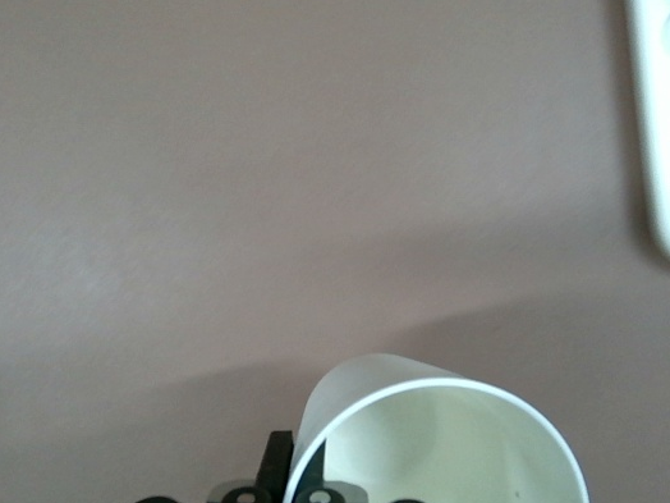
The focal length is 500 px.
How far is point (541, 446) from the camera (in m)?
0.147
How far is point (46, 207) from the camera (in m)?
0.269
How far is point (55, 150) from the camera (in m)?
0.267
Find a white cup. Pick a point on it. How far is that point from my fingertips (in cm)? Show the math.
Where the fingertips would meet: at (295, 478), depth: about 16.4 cm
White cup: at (408, 429), depth: about 19.9 cm
Forward = object depth - fingertip depth = 19.9 - 16.4 = 3.5 cm
Right of the fingertips: about 4.3 cm
Down from the fingertips: about -0.7 cm
Straight-line distance = sqrt(forward^2 + right^2 + down^2) = sqrt(3.5^2 + 4.3^2 + (-0.7)^2) = 5.6 cm
